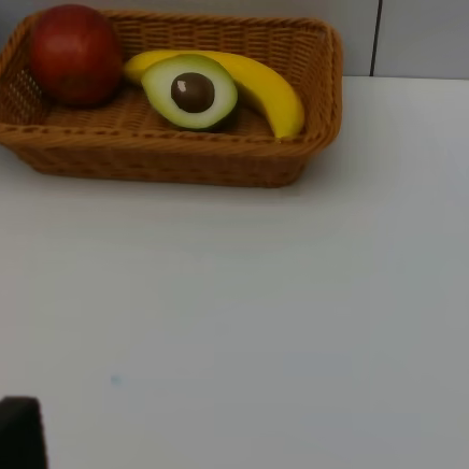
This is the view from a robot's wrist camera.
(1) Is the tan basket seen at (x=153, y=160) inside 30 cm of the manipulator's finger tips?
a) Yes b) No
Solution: b)
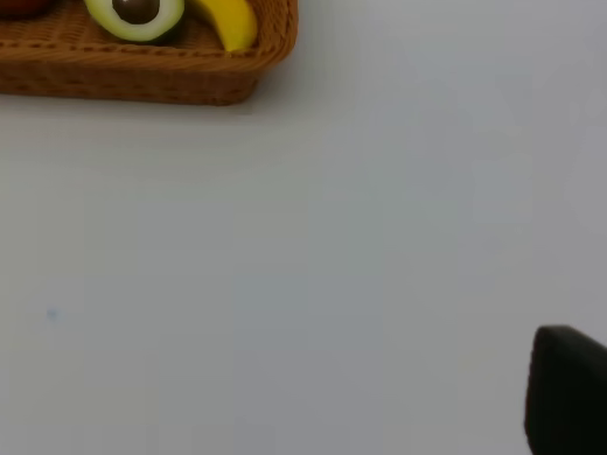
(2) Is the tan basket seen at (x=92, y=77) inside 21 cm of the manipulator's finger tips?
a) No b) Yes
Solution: a)
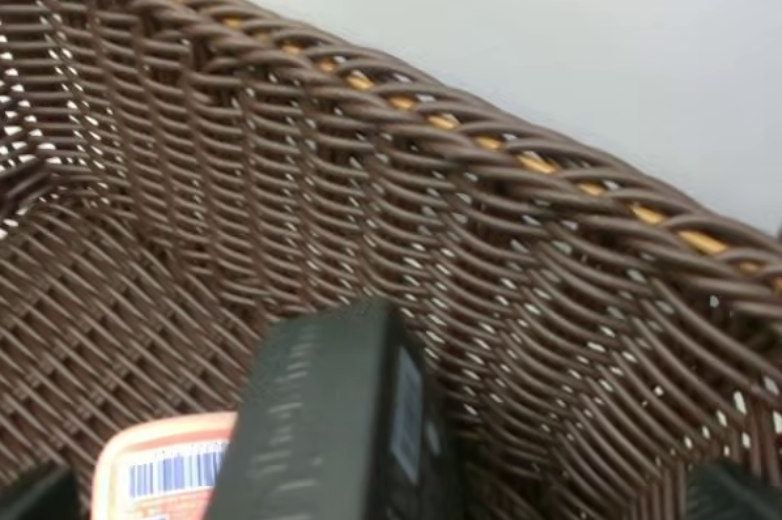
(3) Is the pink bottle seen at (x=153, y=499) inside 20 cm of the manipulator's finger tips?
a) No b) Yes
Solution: b)
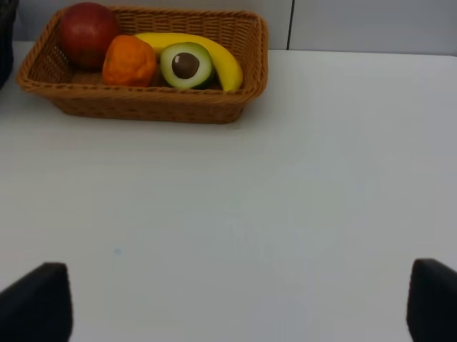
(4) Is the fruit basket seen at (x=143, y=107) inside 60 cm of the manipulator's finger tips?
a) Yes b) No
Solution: a)
